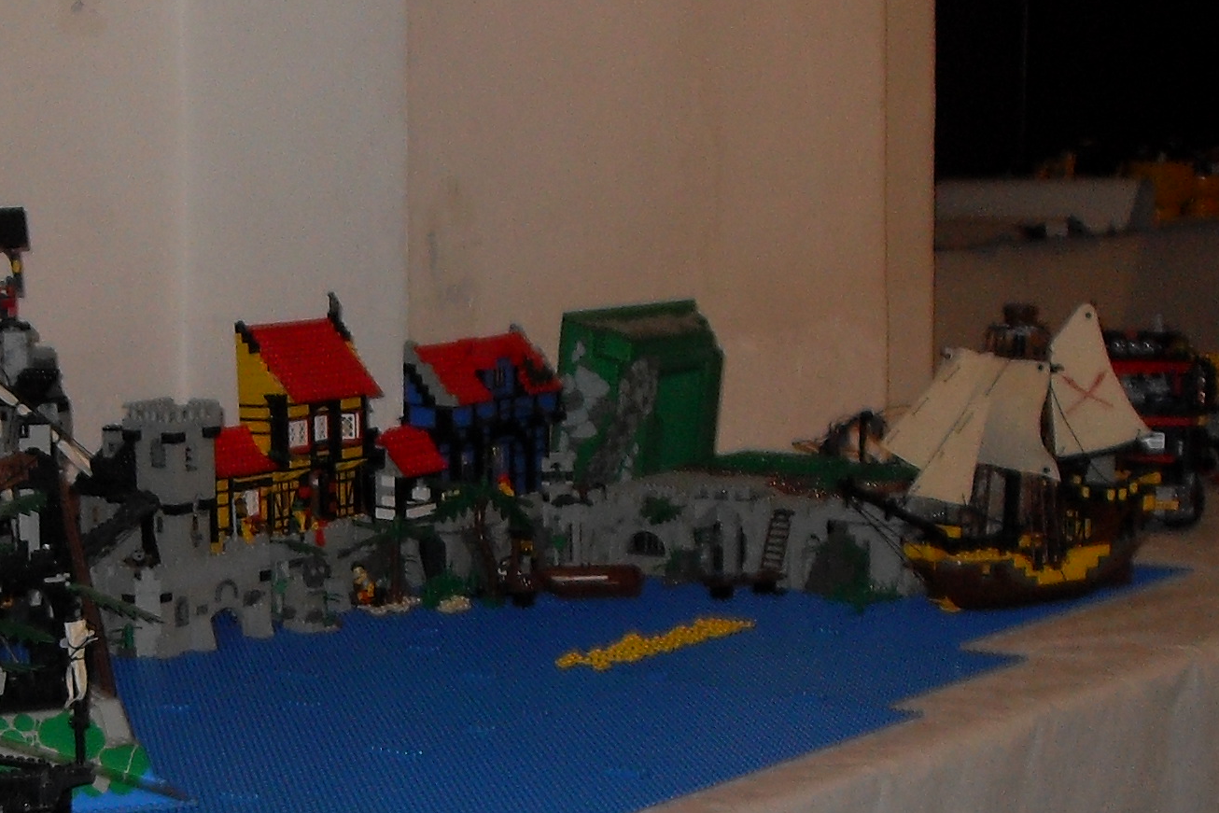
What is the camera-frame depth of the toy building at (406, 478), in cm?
309.1
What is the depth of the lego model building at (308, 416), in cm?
307.0
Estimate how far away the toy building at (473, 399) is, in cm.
326.5
